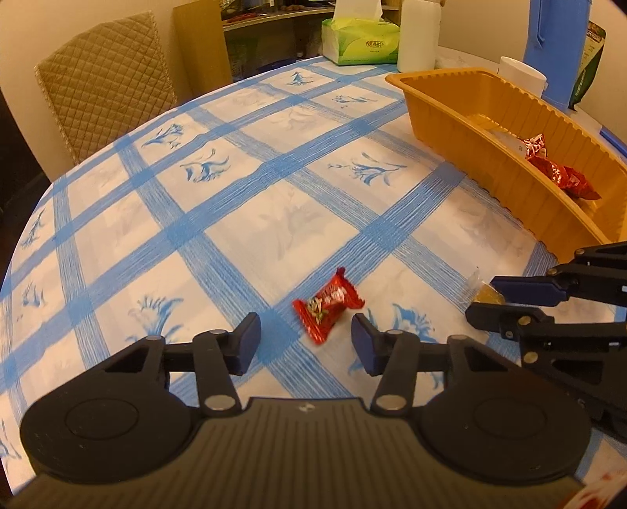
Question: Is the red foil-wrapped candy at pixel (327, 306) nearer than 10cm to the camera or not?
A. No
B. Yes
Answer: A.

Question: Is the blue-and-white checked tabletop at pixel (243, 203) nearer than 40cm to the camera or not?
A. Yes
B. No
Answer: A.

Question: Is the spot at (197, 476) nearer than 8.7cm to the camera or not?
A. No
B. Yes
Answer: B.

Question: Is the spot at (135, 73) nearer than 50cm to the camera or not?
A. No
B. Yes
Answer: A.

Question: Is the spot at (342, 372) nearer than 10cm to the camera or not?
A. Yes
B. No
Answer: B.

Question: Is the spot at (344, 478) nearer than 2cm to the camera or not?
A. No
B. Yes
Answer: A.

